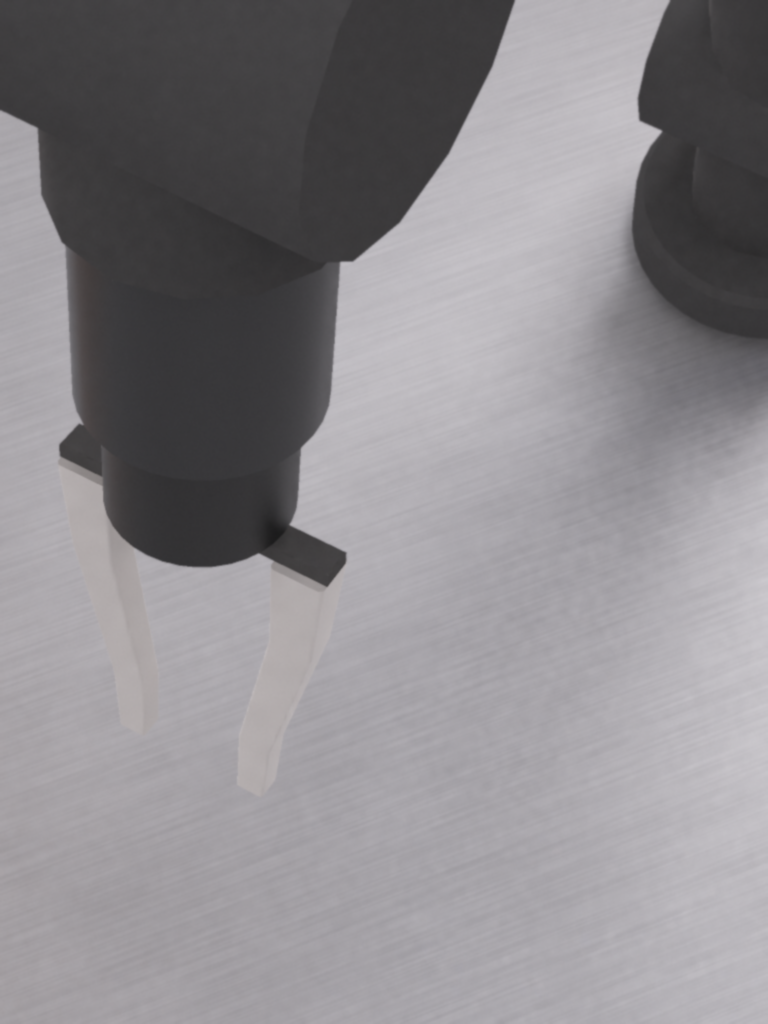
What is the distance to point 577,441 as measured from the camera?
46.98 inches

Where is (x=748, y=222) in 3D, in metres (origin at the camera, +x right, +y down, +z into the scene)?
(0.182, -0.144, 1.178)

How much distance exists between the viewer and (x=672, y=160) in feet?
4.036

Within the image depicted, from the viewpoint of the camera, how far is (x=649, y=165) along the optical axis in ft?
4.033

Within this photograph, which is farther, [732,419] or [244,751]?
[732,419]

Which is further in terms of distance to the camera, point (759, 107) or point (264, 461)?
point (759, 107)

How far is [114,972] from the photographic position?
3.512 ft

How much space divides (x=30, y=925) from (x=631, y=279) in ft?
1.488

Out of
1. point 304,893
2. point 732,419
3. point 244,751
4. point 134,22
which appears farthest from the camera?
point 732,419

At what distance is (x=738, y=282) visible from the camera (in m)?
1.194

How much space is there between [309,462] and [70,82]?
0.687 meters

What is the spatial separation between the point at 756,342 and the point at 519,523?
162mm

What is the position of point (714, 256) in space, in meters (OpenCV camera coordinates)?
(0.168, -0.130, 1.201)

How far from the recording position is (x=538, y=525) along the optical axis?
3.843 feet

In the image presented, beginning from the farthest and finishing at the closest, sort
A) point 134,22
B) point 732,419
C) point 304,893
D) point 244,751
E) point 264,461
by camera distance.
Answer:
point 732,419 → point 304,893 → point 244,751 → point 264,461 → point 134,22

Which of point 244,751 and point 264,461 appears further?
point 244,751

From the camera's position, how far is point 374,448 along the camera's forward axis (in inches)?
47.03

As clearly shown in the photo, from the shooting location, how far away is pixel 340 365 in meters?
1.218

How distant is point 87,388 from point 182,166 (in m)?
0.118

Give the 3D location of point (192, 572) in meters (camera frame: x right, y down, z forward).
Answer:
(-0.094, 0.030, 1.165)

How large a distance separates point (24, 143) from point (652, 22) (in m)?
0.354

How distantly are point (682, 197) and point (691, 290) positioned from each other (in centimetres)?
5.3

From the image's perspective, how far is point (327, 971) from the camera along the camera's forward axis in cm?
106.8
